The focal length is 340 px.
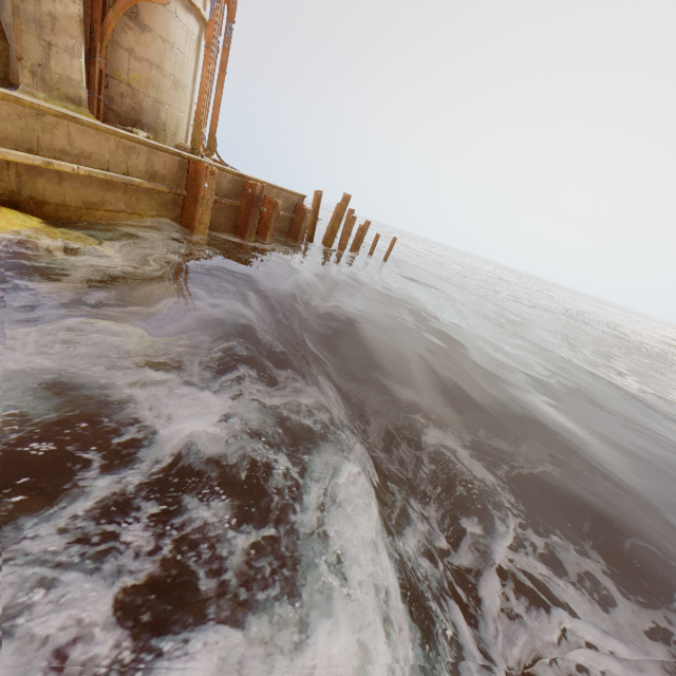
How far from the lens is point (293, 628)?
5.74ft

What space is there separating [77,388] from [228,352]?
2.49 m

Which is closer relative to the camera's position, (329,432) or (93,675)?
(93,675)

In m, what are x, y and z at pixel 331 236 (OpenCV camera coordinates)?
(-0.24, -3.55, 11.77)

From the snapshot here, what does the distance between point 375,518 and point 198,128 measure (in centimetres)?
1030

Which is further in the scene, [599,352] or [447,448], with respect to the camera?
[599,352]

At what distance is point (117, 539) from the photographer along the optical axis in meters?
2.09

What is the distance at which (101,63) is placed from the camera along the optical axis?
6820 mm

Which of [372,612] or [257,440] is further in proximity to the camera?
[257,440]

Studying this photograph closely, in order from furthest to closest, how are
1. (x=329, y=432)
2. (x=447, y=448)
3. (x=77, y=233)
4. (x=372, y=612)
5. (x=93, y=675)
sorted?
(x=77, y=233), (x=447, y=448), (x=329, y=432), (x=372, y=612), (x=93, y=675)

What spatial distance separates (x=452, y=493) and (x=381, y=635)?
6.57 feet

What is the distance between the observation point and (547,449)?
542 centimetres

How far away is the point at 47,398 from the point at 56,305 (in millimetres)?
3077

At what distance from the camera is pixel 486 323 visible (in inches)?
552

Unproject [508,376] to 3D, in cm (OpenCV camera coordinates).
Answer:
(420, 95, 832)

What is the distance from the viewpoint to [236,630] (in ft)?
5.52

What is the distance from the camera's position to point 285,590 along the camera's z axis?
6.51ft

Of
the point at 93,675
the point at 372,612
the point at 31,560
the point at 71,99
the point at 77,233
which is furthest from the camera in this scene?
the point at 71,99

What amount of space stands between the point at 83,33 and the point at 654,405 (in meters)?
16.9

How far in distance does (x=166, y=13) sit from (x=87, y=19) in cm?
181

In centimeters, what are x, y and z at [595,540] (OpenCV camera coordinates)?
(287, 226, 377)

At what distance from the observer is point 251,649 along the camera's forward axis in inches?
63.0

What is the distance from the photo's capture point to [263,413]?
399 centimetres
